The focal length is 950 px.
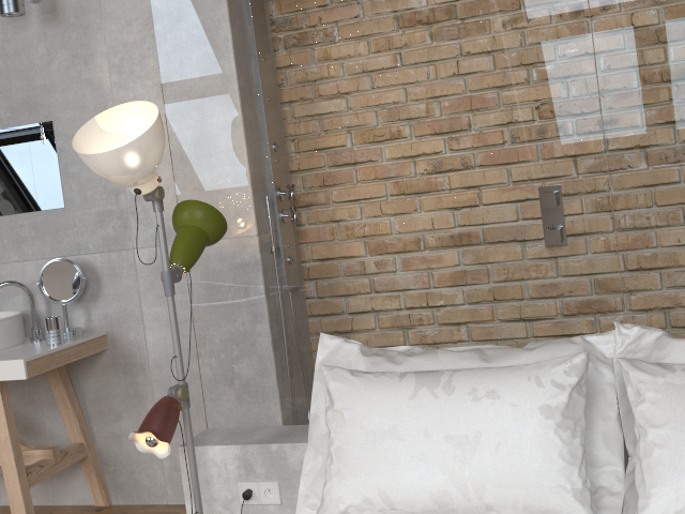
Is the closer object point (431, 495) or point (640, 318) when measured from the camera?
point (431, 495)

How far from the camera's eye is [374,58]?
2.93 meters

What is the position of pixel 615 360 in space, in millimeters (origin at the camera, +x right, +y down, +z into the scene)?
(736, 277, 2575)

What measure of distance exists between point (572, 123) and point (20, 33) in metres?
2.51

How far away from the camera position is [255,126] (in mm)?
3087

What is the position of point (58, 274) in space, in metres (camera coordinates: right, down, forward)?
(-1.20, 0.07, 4.01)

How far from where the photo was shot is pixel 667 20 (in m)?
2.65

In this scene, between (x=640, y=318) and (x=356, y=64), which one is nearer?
(x=640, y=318)

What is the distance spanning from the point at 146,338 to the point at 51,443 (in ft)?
2.30

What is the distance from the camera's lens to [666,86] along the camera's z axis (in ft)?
8.77

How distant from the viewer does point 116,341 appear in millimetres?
4089

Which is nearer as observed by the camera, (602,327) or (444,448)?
(444,448)

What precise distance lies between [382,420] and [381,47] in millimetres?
1166

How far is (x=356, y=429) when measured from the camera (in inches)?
97.1

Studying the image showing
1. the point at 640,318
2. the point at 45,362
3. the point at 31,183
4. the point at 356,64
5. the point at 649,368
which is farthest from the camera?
the point at 31,183

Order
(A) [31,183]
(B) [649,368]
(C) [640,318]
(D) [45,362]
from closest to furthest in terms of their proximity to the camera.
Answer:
(B) [649,368]
(C) [640,318]
(D) [45,362]
(A) [31,183]

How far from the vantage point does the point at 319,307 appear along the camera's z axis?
3.09 metres

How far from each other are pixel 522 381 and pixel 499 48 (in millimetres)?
1024

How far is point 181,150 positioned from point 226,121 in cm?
19

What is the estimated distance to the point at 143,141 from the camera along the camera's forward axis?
258cm

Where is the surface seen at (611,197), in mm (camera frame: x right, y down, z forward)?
(781, -173, 2755)

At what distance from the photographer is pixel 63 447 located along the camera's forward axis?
167 inches

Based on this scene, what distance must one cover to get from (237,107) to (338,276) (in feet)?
2.13
